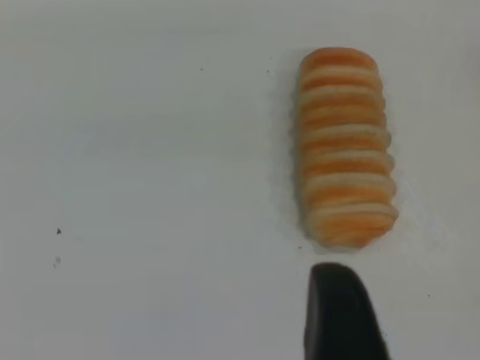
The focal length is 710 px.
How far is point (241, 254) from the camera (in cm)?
48.6
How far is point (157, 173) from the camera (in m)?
0.511
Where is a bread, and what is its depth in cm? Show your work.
Location: (344, 149)
Edge pixels: (333, 48), (351, 249)
Size in the image = √((351 - 333)² + (249 - 48)²) = 202 px
True size ≈ 14.4 cm
Depth = focal length × true size / size in the image = 710 × 14.4 / 202 = 50.6 cm
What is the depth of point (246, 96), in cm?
53.5
